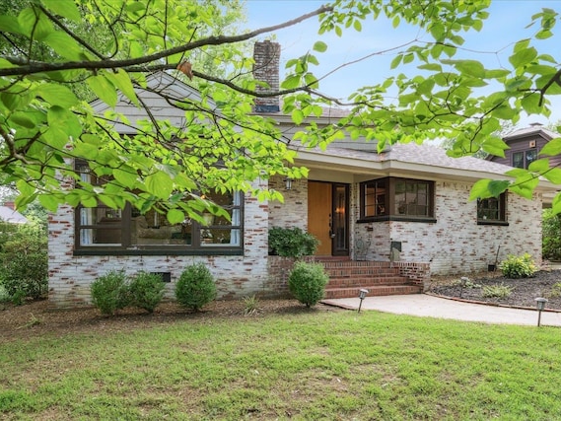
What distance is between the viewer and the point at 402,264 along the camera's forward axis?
31.0 feet

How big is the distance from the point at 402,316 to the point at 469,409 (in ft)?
9.64

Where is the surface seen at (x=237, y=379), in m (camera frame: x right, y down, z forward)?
(-0.45, 1.74, 3.67)

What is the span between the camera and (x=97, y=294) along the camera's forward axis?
6330mm

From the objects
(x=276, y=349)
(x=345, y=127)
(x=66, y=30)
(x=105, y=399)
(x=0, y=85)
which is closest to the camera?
(x=0, y=85)

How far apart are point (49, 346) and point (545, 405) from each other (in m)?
5.71

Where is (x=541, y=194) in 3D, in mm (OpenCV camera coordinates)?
(9776, -590, 13329)

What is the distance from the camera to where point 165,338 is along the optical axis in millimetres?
4989

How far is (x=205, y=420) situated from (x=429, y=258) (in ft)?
30.8

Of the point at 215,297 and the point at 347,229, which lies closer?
the point at 215,297

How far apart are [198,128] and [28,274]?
24.3 ft

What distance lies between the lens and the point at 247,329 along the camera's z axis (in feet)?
17.5

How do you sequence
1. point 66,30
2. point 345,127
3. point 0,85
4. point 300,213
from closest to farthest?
1. point 0,85
2. point 66,30
3. point 345,127
4. point 300,213

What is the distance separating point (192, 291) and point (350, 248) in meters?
6.14

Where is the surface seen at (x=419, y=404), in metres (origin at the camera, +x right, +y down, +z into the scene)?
(1.25, 1.74, 3.19)

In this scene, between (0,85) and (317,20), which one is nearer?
(0,85)

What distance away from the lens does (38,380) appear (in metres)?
3.75

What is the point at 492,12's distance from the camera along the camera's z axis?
85.2 inches

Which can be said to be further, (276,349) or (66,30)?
(276,349)

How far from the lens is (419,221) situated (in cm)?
1069

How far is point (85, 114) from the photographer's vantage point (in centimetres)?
187

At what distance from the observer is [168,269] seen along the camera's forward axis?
7678mm

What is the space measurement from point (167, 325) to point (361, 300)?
11.0 ft
